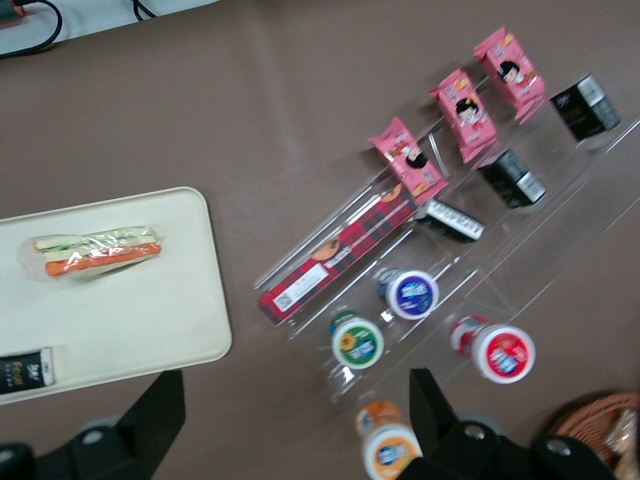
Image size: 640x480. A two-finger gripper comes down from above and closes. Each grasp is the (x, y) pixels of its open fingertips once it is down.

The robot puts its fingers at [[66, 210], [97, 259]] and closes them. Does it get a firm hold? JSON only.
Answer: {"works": false, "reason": "slips"}

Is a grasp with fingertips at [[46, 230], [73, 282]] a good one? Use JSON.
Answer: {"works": true}

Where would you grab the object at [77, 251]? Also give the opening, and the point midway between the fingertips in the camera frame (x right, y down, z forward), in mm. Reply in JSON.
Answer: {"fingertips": [[57, 286], [84, 225]], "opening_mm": 88, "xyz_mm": [-337, 20, 507]}

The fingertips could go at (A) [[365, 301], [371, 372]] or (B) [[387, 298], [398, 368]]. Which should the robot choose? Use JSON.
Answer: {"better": "A", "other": "misses"}

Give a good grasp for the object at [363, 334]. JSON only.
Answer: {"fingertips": [[325, 354], [382, 320]]}

